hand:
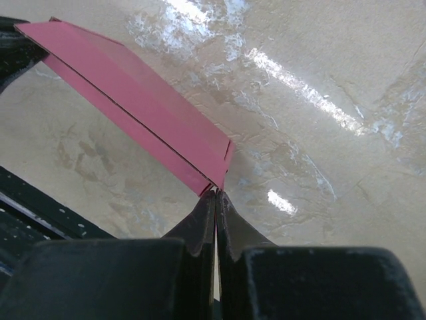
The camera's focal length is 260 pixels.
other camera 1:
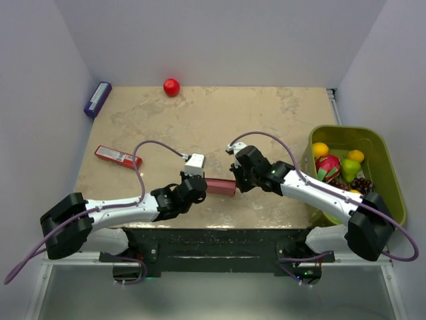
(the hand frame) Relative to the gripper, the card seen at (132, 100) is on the left.
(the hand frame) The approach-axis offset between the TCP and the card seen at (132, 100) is 1.2 inches.
